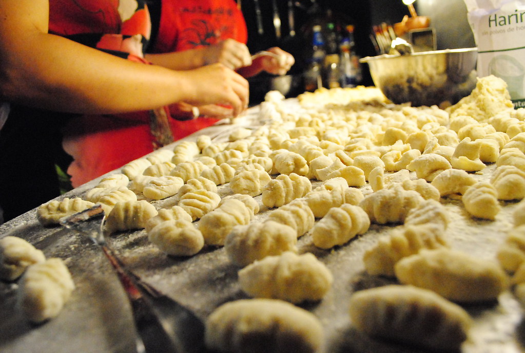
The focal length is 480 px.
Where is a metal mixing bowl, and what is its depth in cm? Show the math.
Pixel: (425, 76)
Opposite edges: (371, 77), (475, 74)
Apparent size = √((475 - 371)² + (77 - 74)²) = 104 px
True size ≈ 23.6 cm
Depth = focal length · true size / apparent size = 480 · 23.6 / 104 = 108.9 cm
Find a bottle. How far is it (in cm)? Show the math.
Pixel: (315, 61)
Opposite edges: (312, 91), (319, 25)
Apparent size = √((319 - 312)² + (91 - 25)²) = 66 px
True size ≈ 25.4 cm
Depth = focal length · true size / apparent size = 480 · 25.4 / 66 = 184.7 cm
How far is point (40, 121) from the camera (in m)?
0.947
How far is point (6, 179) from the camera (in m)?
0.928
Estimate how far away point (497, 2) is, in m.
0.887
